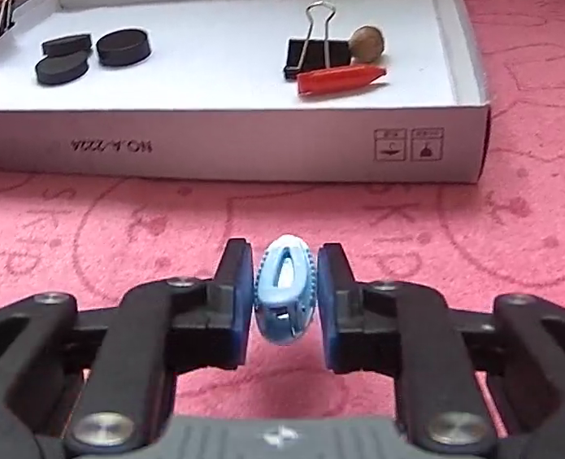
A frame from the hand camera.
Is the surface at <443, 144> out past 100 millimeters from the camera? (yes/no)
Yes.
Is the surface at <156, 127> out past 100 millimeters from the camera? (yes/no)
Yes.
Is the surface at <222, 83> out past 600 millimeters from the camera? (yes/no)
No.
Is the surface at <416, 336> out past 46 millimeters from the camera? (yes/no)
Yes.
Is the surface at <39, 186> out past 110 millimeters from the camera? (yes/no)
Yes.
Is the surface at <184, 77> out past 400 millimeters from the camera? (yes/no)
No.
